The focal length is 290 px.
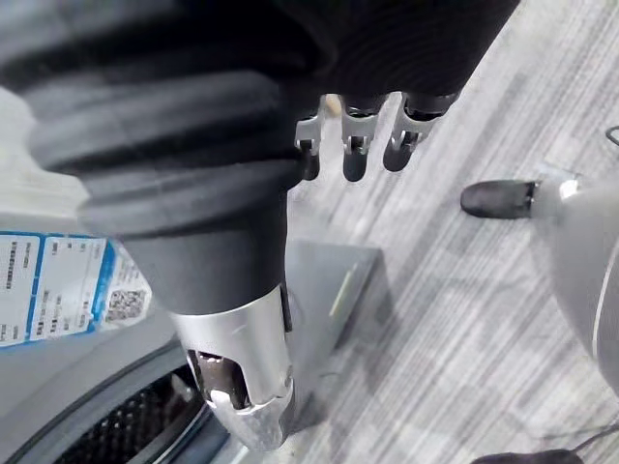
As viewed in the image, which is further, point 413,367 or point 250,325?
point 413,367

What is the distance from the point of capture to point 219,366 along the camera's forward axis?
7.1 cm

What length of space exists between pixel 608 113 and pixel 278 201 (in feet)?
2.296

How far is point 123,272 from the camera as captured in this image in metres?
0.180

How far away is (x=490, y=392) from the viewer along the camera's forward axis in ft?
1.822

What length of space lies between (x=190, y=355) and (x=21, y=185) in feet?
0.436

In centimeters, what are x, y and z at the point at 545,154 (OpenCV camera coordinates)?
(43.3, -15.6, 52.2)

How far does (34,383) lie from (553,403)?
28.30 inches

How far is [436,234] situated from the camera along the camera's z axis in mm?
601

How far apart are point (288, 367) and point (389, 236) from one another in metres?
0.593

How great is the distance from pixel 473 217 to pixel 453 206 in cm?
4.2

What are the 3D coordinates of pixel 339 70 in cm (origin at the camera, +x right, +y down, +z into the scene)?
(0.9, -3.8, 6.5)

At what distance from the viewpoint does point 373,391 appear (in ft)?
2.162

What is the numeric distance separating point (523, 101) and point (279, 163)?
676 mm

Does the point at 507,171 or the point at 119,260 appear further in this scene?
the point at 507,171

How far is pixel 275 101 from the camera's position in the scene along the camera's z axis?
0.175ft

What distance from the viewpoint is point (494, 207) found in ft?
1.782

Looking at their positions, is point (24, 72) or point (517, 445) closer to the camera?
point (24, 72)

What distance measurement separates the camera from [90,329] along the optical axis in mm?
179

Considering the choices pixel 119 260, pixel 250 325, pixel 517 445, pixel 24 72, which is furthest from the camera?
pixel 517 445

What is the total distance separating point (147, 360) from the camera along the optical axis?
229 millimetres

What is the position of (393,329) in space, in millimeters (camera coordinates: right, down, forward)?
(200, 190, 641)

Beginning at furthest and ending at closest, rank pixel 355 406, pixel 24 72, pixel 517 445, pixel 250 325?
pixel 355 406, pixel 517 445, pixel 250 325, pixel 24 72
